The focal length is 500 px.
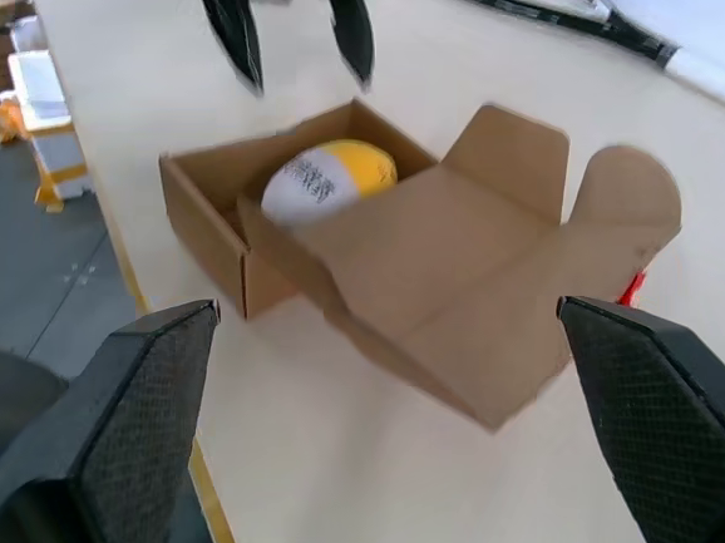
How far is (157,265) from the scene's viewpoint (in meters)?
0.29

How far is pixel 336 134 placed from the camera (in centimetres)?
33.9

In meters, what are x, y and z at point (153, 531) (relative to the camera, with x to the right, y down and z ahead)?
(-0.030, 0.037, 0.070)

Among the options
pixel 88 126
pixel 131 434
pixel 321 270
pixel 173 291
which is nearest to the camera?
pixel 131 434

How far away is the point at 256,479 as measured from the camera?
0.700ft

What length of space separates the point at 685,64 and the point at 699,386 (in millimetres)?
683

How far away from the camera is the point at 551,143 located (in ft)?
0.92

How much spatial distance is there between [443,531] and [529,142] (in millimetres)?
212

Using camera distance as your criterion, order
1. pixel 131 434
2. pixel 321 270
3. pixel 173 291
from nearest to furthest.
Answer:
1. pixel 131 434
2. pixel 321 270
3. pixel 173 291

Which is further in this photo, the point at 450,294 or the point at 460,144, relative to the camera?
the point at 460,144

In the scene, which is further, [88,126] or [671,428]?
[88,126]

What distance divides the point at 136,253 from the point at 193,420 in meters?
0.23

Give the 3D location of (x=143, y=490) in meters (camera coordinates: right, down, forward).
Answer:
(-0.030, 0.030, 0.067)

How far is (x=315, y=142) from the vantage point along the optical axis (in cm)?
32.9

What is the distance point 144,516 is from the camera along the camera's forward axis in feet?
0.22

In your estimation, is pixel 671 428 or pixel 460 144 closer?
pixel 671 428

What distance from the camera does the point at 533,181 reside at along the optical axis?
290 millimetres

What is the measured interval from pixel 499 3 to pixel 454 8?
0.06m

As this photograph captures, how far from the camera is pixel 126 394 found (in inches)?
2.49

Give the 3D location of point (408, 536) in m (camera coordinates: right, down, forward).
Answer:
(0.019, 0.109, 0.202)

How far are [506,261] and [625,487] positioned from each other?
179 mm

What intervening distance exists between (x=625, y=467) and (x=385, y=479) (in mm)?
154

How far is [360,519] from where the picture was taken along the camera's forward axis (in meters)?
0.20
